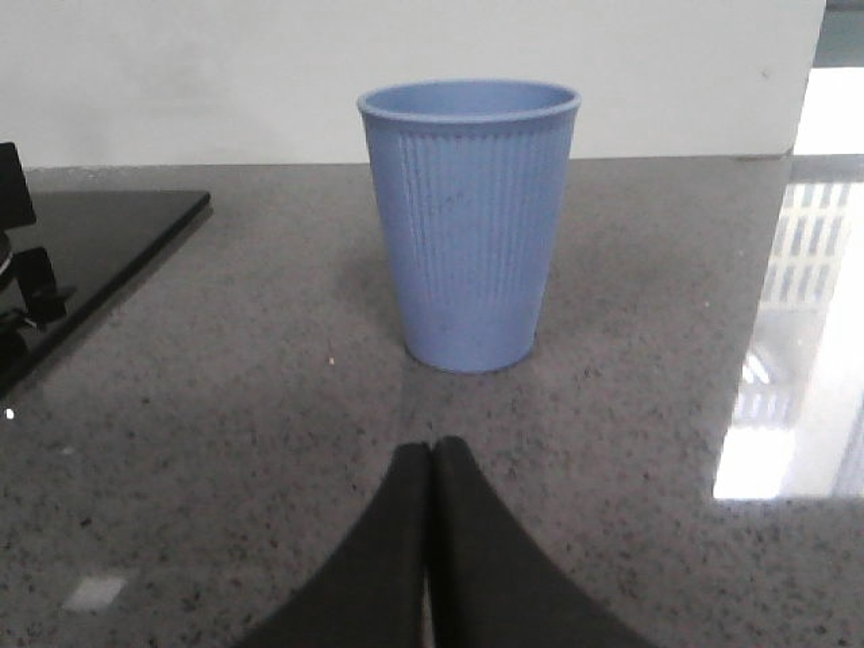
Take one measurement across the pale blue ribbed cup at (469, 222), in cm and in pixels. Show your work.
True size ≈ 12.4 cm
Edges: (469, 80), (469, 371)
Size in the image = 371 − 80 = 291 px
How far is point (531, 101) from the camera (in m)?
0.277
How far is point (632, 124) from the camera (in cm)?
55.5
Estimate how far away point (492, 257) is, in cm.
24.1
